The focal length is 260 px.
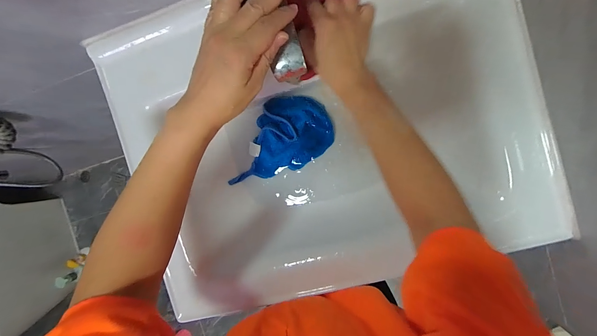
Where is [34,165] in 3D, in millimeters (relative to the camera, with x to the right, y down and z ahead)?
(-990, -10, 975)

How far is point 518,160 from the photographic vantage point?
362 millimetres

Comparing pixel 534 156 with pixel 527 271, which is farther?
pixel 527 271

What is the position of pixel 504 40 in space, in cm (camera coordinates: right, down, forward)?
(27.2, -16.9, 34.3)

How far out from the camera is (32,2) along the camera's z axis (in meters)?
0.31

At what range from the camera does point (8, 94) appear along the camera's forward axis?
0.52m

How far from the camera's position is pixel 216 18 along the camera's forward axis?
0.771 ft

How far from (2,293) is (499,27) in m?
1.82

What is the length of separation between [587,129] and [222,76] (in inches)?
15.92

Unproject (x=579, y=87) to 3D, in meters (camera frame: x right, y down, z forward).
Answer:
(0.315, -0.090, 0.291)

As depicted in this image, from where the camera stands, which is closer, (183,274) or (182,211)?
(182,211)

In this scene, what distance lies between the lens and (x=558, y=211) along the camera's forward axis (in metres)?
0.34

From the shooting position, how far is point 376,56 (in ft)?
1.48

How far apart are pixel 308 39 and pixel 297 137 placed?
0.573ft

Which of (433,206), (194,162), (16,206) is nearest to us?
(194,162)

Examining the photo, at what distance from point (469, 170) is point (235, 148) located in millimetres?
408

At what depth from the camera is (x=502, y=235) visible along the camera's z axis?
37.0 centimetres

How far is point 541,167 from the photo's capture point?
0.35 m

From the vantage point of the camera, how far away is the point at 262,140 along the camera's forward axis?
0.49 m

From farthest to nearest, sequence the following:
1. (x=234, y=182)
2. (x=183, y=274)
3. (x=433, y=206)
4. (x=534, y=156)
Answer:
(x=234, y=182) > (x=183, y=274) > (x=534, y=156) > (x=433, y=206)

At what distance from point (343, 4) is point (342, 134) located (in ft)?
0.73

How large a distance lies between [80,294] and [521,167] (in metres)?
0.54

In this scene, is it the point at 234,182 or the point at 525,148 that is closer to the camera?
the point at 525,148
